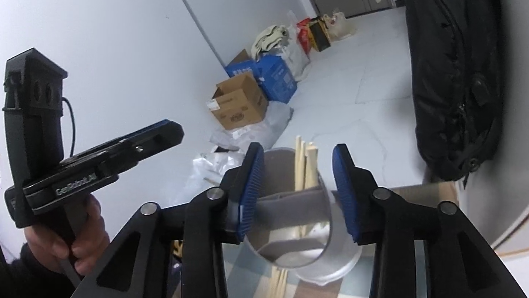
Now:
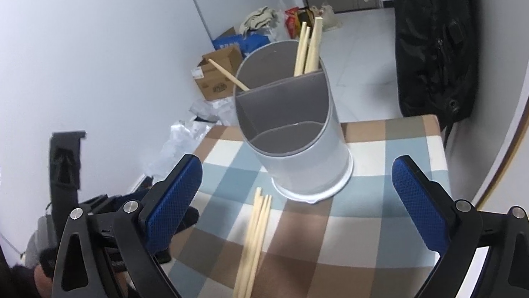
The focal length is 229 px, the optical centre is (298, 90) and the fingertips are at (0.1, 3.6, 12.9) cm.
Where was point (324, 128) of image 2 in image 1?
[326, 246]
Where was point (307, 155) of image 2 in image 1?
[311, 266]
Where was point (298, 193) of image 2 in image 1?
[308, 279]
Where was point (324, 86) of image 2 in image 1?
[323, 203]
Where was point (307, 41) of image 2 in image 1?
[303, 156]
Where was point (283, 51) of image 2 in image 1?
[280, 157]
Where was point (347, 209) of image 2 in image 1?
[354, 290]
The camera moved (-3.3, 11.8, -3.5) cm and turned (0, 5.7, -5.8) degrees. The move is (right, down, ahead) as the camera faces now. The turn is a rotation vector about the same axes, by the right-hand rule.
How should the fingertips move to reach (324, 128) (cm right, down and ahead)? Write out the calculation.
In image 1: (326, 246)
Lens distortion: too large to triangulate
Depth by eye: about 21.7 cm
Right of the camera = (x - centre x) * depth / focal length = (324 - 298) * 21.7 / 229 = 2.5 cm
Down from the camera = (y - centre y) * depth / focal length = (128 - 90) * 21.7 / 229 = 3.6 cm
From the fingertips = (right, down, depth) - fingertips = (2.5, 3.6, 21.7) - (0.1, 3.6, 12.9) = (2.4, 0.0, 8.8) cm
Between the fingers? no
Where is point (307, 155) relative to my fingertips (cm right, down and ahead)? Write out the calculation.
In image 1: (311, 266)
Lens distortion: too large to triangulate
Depth by eye: about 21.9 cm
Right of the camera: about 0.9 cm
Down from the camera: about 6.4 cm
From the fingertips = (right, down, depth) - fingertips = (0.9, 6.4, 21.9) - (0.1, 3.6, 12.9) = (0.8, 2.8, 9.0) cm
Between the fingers? no
